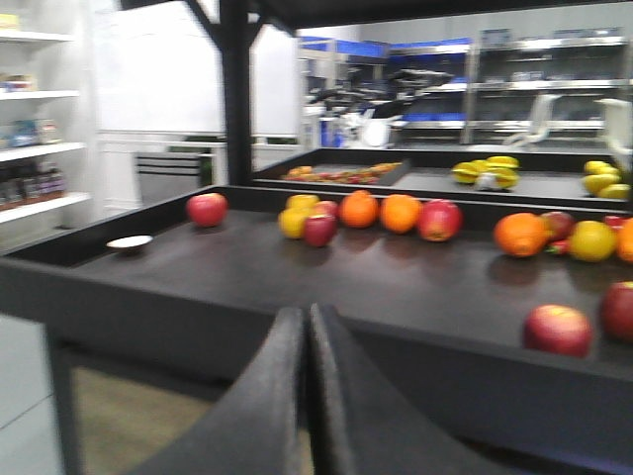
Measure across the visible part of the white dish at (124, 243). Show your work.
Physical size: about 7.9 cm
Edges: (107, 243), (146, 243)
Size in the image = 146 - 107 = 39 px
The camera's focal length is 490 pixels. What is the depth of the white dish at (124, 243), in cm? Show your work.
Distance from the camera = focal length * physical size / size in the image = 490 * 7.9 / 39 = 99.3 cm
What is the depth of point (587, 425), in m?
0.495
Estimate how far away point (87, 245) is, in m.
1.055
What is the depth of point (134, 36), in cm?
234.3
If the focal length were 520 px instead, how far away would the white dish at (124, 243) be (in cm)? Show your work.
Distance from the camera = focal length * physical size / size in the image = 520 * 7.9 / 39 = 105.3 cm
